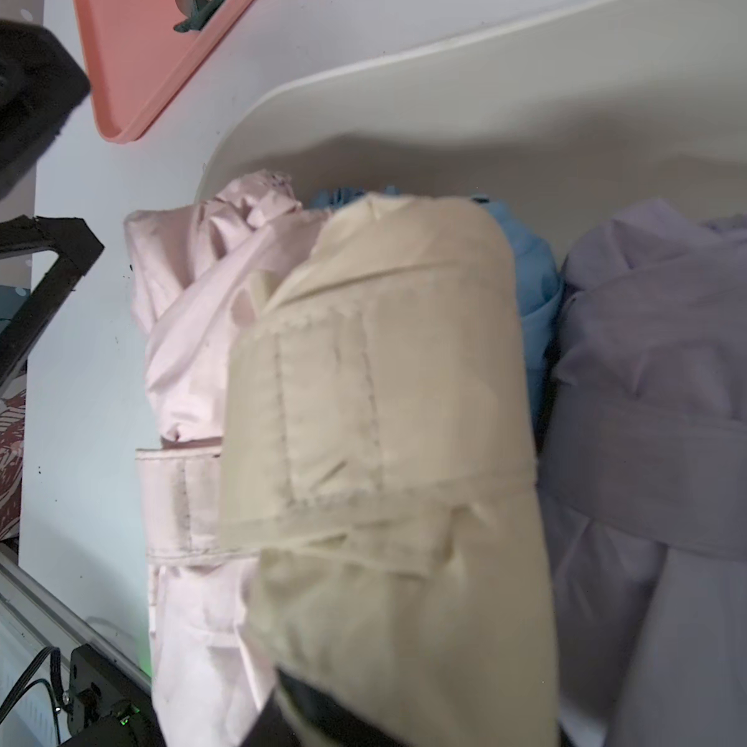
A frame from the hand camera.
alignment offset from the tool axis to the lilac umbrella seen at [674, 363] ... right by 6 cm / up by 5 cm
